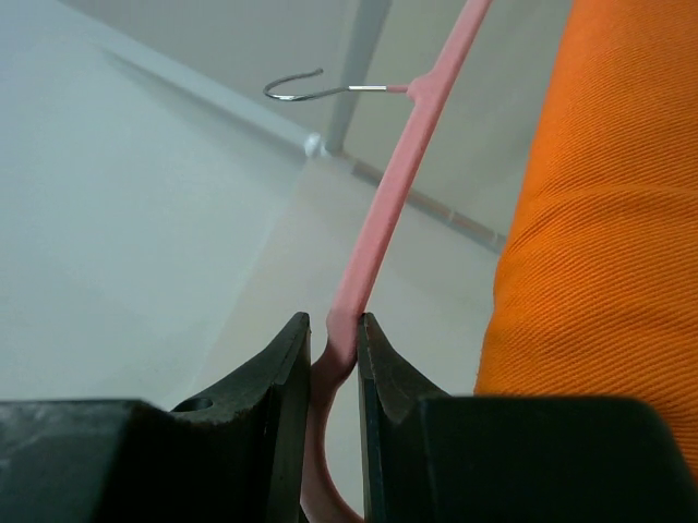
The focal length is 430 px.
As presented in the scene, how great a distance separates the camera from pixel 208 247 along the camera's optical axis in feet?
2.952

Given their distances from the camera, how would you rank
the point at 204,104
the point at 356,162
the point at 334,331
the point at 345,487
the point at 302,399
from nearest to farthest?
the point at 302,399, the point at 334,331, the point at 356,162, the point at 345,487, the point at 204,104

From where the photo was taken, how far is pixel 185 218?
907 millimetres

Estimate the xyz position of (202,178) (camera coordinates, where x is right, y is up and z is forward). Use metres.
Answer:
(-0.322, 0.188, 0.931)

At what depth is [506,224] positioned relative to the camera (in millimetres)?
898

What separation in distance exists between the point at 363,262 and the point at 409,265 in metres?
0.789

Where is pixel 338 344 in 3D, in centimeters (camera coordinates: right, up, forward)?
(-0.4, -2.5, 13.2)

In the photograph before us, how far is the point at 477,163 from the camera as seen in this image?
74.8 centimetres

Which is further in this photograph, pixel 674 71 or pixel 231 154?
pixel 231 154

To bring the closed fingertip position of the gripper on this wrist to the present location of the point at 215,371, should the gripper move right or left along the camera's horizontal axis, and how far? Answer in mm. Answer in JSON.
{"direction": "left", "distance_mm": 256}

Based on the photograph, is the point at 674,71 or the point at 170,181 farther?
the point at 170,181

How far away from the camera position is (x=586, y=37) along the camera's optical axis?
18.5cm

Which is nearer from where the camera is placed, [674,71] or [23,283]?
[674,71]

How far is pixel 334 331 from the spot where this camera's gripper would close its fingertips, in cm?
1.5

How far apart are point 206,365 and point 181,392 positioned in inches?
3.18

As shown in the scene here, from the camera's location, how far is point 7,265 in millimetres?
835

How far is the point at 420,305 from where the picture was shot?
90.7 centimetres

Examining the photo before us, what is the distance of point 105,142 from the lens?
0.908 metres

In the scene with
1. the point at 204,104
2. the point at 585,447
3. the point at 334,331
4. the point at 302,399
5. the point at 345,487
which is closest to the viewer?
the point at 585,447

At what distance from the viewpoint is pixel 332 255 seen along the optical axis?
897 mm

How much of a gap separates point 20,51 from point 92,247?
45.9cm

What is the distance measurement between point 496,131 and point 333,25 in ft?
0.935

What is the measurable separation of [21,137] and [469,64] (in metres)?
0.895

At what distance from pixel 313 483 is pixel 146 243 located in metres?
0.877

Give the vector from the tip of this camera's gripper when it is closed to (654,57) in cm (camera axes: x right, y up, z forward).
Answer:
(11.6, 9.5, 0.6)

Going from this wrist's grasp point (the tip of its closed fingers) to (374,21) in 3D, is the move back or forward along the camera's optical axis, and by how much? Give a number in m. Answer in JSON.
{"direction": "forward", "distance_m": 0.140}

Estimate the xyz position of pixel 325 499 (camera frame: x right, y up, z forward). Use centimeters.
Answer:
(-0.7, -6.2, 11.3)
